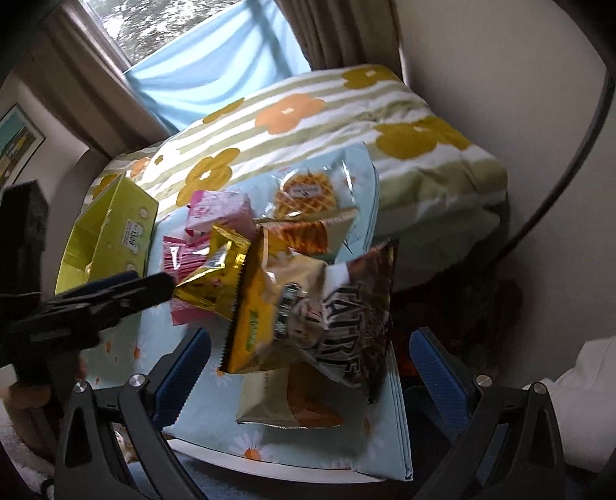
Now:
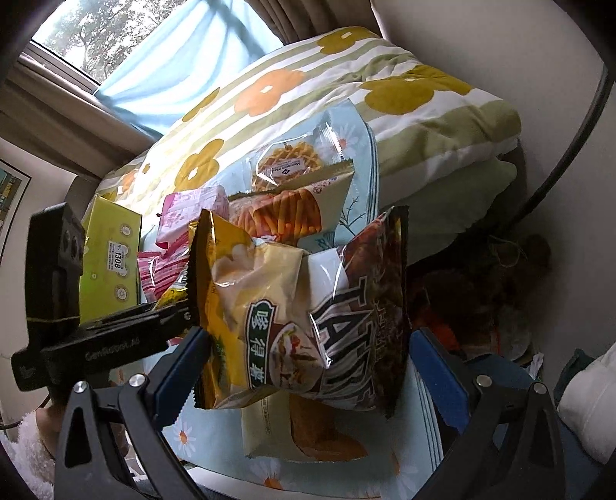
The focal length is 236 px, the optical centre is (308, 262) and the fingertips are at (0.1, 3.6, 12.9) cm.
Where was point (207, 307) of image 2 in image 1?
[250, 291]
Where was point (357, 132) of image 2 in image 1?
[366, 174]
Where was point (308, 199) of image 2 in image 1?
[321, 229]
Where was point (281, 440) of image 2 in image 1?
[277, 400]
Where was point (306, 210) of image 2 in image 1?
[317, 236]
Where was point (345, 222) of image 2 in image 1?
[346, 243]
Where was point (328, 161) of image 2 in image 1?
[339, 193]
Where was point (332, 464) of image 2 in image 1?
[314, 430]
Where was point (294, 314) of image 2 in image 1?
[311, 296]
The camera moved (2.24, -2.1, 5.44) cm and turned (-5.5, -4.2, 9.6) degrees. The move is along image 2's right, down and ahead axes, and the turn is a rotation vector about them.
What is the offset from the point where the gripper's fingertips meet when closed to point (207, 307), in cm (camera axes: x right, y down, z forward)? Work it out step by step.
Same point in image 1: (250, 291)
Lens distortion: too large to triangulate
Depth by eye ≈ 11.0 cm
Right of the camera ≈ -5.1 cm
Down from the camera ≈ 2.3 cm
From the fingertips = (right, down, depth) − fingertips = (-5.1, 2.3, 11.0) − (0.1, 3.6, 12.9) = (-5.2, -1.3, -1.9) cm
Between the fingers? no
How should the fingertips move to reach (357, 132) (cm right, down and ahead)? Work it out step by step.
Same point in image 1: (366, 174)
Lens distortion: too large to triangulate
Depth by eye ≈ 20.6 cm
Right of the camera ≈ 4.9 cm
Down from the camera ≈ -12.9 cm
From the fingertips = (right, down, depth) − fingertips = (4.9, -12.9, 20.6) − (0.1, 3.6, 12.9) = (4.8, -16.5, 7.7) cm
Between the fingers? no
